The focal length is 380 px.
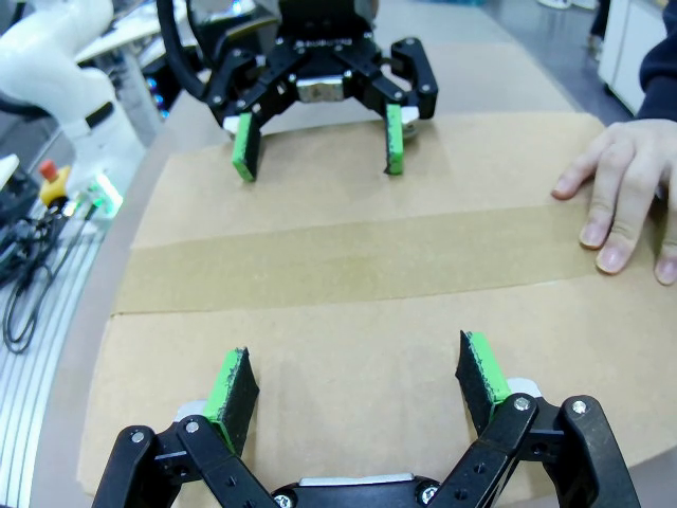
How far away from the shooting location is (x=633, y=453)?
10.6 centimetres

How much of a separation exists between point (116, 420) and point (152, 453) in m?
0.074

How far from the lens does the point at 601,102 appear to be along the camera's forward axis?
5.865ft

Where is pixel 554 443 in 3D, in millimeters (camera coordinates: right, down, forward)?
(59, 50, 85)

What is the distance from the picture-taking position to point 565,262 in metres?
0.171

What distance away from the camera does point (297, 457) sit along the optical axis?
12.8 cm

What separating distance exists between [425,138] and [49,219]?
74.0cm

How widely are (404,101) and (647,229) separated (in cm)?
17.3

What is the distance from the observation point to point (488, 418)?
0.103 m

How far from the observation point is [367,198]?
0.696ft

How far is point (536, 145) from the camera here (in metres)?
0.230

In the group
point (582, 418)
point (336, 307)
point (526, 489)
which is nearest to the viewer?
point (582, 418)

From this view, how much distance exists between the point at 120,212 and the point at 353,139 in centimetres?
30.2

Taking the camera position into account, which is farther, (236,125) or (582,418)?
(236,125)

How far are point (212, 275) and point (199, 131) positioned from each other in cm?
36.4

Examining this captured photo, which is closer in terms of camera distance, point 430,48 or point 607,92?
point 430,48

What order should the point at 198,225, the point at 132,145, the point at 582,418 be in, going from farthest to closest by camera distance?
1. the point at 132,145
2. the point at 198,225
3. the point at 582,418

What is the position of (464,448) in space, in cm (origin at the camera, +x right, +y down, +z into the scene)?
(4.5, 6.7, 12.3)

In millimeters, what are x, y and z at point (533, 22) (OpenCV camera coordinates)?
(1736, -2136, 2653)

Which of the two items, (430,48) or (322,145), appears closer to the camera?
(322,145)

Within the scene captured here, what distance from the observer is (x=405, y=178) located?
8.76 inches

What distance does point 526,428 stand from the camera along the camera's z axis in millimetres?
83

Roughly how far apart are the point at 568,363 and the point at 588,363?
0.010 m
